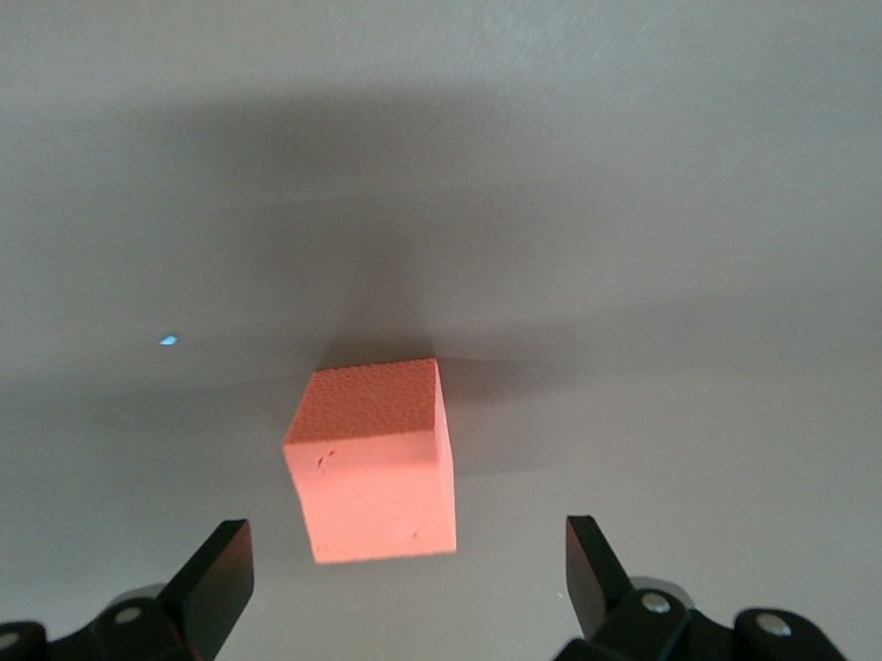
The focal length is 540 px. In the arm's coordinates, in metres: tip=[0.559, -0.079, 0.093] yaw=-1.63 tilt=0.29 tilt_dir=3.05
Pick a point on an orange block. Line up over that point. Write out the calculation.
Orange block: pixel (368, 457)
Going straight down, the gripper lands at: (415, 441)
Offset right in the image ≈ -0.019 m
Offset up in the image ≈ -0.007 m
Image right, in the arm's axes = (cos(yaw), sin(yaw)) = (cos(-1.63), sin(-1.63)) = (-0.059, -0.998)
Image up, in the arm's axes = (-sin(yaw), cos(yaw)) = (0.998, -0.059)
Move = offset right × image right + offset up × image up = -0.019 × (-0.059, -0.998) + (-0.007) × (0.998, -0.059) = (-0.006, 0.019) m
Target = tip + move = (0.559, -0.079) + (-0.006, 0.019) = (0.553, -0.060) m
Length of the move = √((-0.006)² + 0.019²) = 0.01992 m
Already lined up (within 0.02 m)? 0.01992 < 0.02, so yes
